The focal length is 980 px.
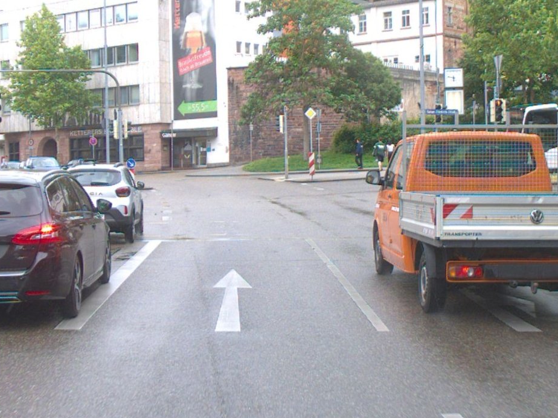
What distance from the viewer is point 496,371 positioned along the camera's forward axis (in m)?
7.66

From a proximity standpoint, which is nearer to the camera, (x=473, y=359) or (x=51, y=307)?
(x=473, y=359)

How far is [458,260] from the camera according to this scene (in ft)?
31.7

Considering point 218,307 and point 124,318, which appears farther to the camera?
point 218,307

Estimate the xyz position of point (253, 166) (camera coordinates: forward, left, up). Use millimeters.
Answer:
(63614, 1634, 2655)

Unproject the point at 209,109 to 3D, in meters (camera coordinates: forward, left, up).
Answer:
(78.48, 5.65, 7.67)

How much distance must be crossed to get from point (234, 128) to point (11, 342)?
224 feet

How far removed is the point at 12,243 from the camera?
8840mm

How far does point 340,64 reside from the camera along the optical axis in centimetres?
6525

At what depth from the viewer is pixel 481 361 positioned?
839 cm

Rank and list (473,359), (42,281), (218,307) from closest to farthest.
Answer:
1. (473,359)
2. (42,281)
3. (218,307)

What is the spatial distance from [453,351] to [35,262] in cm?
387

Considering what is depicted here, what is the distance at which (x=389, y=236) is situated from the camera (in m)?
13.2

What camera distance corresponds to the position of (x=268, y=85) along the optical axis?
212ft

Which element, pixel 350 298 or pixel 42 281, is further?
pixel 350 298

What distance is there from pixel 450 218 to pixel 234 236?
1124 centimetres

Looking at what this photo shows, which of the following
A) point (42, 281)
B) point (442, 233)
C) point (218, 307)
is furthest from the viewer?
point (218, 307)

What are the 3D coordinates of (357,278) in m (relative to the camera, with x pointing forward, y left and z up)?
(13.21, -1.05, -0.89)

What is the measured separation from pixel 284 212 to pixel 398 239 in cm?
1614

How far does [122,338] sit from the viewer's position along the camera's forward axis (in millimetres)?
8952

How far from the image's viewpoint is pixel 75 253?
9927mm

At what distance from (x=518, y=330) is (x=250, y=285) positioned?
4.08 m

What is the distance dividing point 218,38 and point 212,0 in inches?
117
